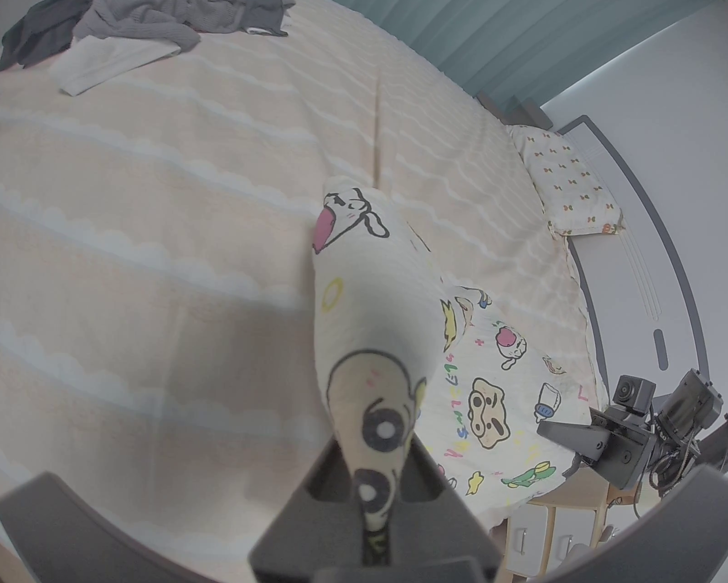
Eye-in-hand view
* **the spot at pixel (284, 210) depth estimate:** 0.169m
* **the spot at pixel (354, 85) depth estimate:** 0.297m
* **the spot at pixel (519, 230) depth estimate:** 0.453m
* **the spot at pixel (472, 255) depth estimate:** 0.290m
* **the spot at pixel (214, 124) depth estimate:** 0.157m
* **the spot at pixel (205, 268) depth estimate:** 0.131m
